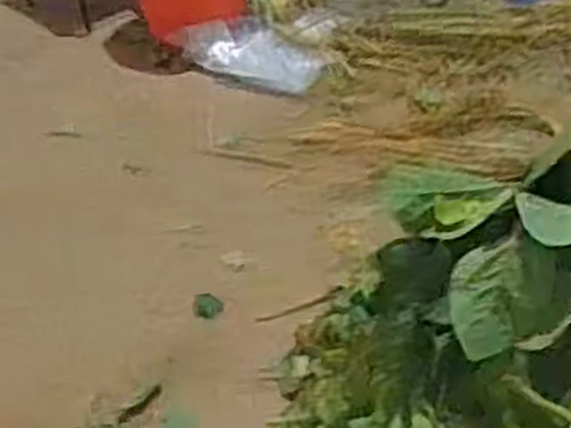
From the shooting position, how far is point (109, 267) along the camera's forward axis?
1.250 meters

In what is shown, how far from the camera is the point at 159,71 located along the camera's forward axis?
1632mm

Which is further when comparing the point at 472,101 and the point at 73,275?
the point at 472,101

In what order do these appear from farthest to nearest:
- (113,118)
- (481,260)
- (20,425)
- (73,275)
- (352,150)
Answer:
(113,118) > (352,150) > (73,275) > (20,425) > (481,260)

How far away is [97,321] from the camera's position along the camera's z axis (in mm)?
1174

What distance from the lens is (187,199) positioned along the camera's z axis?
1.348m

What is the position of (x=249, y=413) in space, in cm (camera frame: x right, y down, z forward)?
(-3.8, 21.0, 103.8)

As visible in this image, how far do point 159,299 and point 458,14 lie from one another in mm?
778

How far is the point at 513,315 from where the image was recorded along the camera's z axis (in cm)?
71.5

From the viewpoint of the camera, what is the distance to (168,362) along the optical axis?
1.114 meters

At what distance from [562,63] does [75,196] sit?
2.599 feet

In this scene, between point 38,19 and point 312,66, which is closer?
point 312,66

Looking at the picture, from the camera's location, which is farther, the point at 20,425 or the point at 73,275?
the point at 73,275

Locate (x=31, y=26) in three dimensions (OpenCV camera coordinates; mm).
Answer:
(-477, -354, 1861)

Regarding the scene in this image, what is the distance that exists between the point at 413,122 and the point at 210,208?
1.094 ft

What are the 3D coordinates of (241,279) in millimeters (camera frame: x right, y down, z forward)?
(-54, 80, 1206)

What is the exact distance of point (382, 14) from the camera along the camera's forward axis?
165.5 centimetres

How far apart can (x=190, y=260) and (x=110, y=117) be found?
39.8cm

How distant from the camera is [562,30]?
162.6 cm

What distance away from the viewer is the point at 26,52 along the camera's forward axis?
1774 mm

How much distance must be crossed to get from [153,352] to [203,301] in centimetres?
8.4

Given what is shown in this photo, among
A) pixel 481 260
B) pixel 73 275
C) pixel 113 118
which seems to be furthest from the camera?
pixel 113 118

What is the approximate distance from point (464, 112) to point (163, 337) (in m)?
0.588
